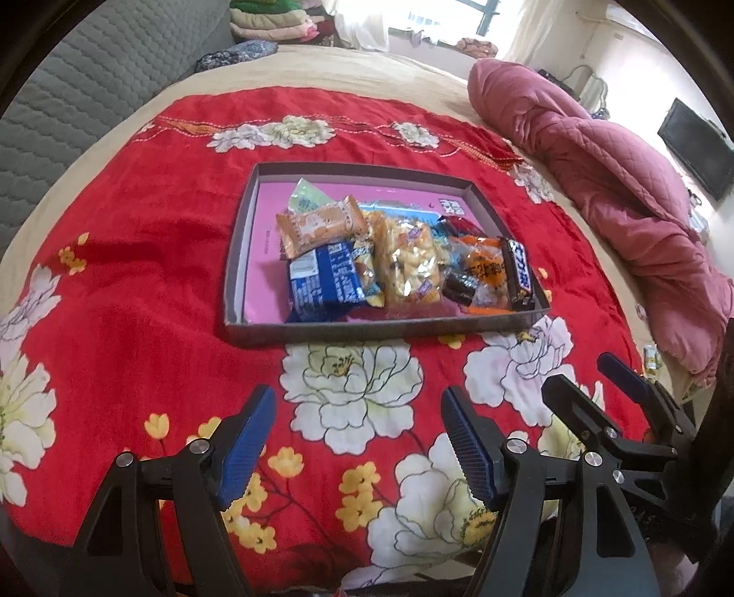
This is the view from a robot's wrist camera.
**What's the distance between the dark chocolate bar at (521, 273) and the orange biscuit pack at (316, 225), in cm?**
20.7 centimeters.

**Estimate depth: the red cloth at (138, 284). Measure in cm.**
20.7 centimeters.

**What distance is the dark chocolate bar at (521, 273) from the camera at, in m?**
0.257 meters.

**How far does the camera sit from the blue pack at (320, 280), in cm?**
20.8 centimeters.

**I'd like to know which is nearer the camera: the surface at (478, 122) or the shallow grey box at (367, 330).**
The shallow grey box at (367, 330).

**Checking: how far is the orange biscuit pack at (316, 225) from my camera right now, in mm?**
217 millimeters.

